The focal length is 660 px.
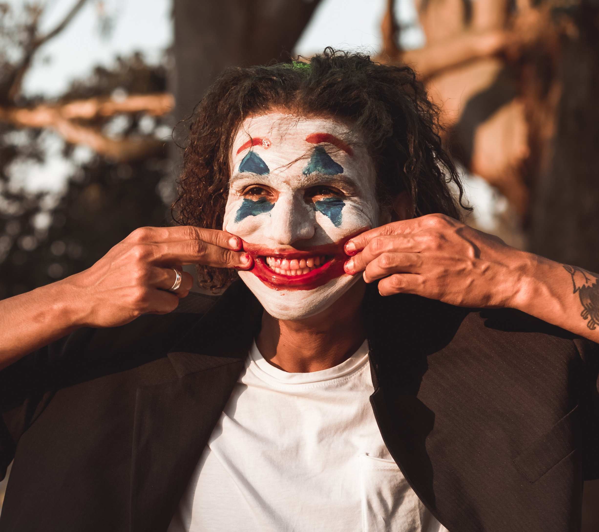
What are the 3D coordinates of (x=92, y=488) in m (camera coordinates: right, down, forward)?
(-0.69, 0.74, 2.20)

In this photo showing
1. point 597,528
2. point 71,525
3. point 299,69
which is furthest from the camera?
point 597,528

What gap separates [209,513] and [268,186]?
45.2 inches

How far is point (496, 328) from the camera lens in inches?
95.1

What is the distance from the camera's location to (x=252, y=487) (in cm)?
221

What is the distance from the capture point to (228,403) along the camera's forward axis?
2406mm

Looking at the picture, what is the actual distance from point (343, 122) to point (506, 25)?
6.04 m

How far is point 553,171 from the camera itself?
22.1 feet

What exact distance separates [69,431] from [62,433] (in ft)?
0.08

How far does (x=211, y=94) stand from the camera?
275cm

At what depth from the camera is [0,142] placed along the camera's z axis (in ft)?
34.7

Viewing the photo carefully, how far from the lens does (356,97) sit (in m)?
2.48

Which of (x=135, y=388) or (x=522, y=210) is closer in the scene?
(x=135, y=388)

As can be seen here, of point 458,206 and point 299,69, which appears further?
point 458,206

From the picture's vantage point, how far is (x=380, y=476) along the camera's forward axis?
7.30 ft

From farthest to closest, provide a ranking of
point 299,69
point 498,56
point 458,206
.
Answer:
point 498,56 > point 458,206 > point 299,69

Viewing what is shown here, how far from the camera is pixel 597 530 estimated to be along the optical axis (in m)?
5.57

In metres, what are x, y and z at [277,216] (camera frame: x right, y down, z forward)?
(-0.08, -0.17, 2.28)

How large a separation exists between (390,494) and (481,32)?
681 centimetres

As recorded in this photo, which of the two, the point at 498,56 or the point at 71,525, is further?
the point at 498,56

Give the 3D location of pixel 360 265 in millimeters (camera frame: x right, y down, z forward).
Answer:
(208, -2, 2254)

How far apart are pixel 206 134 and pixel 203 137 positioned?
0.03 m

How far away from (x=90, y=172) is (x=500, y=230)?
12.7m
